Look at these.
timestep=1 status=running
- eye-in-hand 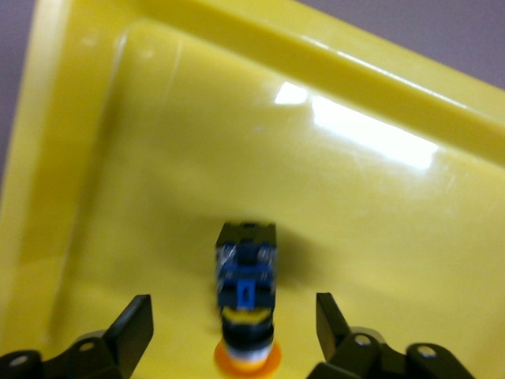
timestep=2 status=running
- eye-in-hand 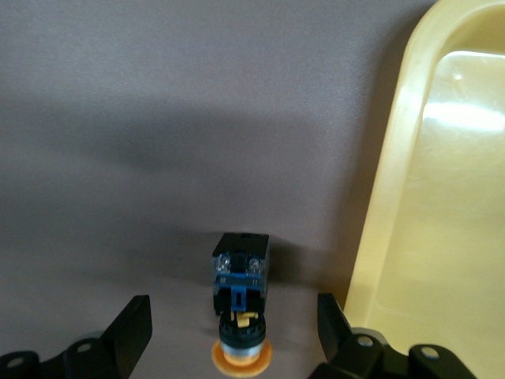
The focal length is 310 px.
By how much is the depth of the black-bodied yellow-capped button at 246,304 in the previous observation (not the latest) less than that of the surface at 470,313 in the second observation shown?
4.0 centimetres

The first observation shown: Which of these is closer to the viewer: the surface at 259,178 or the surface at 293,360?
The surface at 259,178

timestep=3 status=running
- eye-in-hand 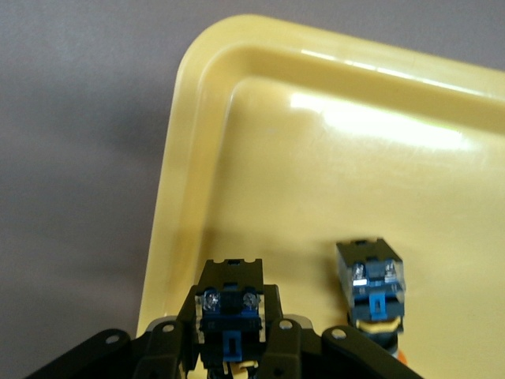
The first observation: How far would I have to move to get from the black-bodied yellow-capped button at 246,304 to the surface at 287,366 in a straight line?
Approx. 8.2 centimetres

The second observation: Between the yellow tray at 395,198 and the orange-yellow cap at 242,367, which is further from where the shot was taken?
The orange-yellow cap

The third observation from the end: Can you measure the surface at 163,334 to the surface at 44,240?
Approx. 9.2 centimetres

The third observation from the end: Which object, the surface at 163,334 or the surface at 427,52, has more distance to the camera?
The surface at 163,334

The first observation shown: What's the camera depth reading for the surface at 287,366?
Approx. 19.8 centimetres

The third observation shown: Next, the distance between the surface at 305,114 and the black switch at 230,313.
Approx. 11.5 centimetres

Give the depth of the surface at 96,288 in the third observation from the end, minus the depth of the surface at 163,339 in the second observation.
-3.0 centimetres

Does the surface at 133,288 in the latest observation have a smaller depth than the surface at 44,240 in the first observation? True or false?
False

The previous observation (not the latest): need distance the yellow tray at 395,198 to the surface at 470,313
Approx. 10.4 centimetres

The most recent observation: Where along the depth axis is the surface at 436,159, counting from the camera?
Approx. 17.7 centimetres

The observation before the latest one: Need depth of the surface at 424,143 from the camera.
Approx. 16.8 centimetres

